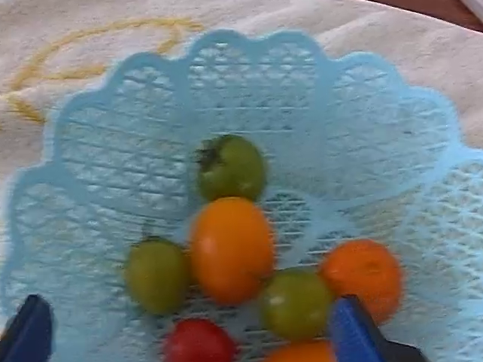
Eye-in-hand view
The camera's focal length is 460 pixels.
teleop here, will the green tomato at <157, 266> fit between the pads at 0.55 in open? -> no
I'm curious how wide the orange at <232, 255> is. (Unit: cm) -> 3.4 cm
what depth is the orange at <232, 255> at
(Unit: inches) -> 6.9 in
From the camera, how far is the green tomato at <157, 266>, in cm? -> 17.9 cm
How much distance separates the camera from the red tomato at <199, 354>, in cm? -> 16.2 cm
